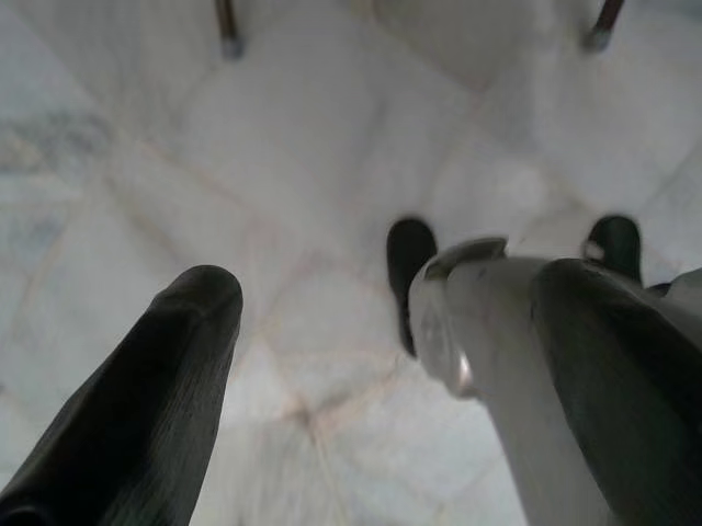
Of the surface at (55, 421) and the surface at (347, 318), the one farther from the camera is the surface at (347, 318).
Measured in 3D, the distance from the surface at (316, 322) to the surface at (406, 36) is 375 millimetres.
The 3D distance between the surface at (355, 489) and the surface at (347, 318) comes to 248 millimetres.
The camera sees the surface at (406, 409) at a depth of 613 millimetres.
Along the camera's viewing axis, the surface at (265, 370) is 597 millimetres out.
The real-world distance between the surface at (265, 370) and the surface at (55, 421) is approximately 557 millimetres.
